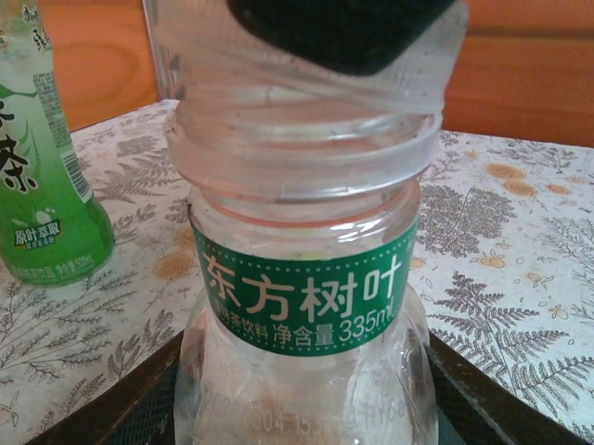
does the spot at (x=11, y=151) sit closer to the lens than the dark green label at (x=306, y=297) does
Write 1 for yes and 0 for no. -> 0
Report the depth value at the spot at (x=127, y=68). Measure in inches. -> 24.8 in.
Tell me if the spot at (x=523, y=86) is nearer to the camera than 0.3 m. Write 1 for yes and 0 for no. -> 0
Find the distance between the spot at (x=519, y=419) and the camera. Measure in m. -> 0.053 m.
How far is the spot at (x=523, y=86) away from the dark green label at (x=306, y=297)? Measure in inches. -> 22.4 in.
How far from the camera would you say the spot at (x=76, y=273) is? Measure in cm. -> 23.5 cm.
